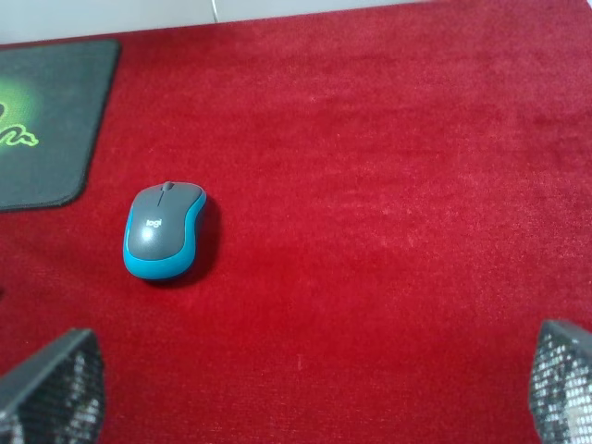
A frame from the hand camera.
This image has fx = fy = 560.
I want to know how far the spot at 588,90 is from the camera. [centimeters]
Looks like 50.8 cm.
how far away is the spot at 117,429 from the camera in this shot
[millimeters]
Roughly 363 mm from the viewpoint.
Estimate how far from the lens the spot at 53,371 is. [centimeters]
About 9.6 cm from the camera.
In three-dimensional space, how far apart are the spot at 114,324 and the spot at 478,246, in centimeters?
Looks like 27.7 cm.
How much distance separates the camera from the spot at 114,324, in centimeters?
The spot at 114,324 sits about 41.1 cm away.
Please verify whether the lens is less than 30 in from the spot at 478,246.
Yes.
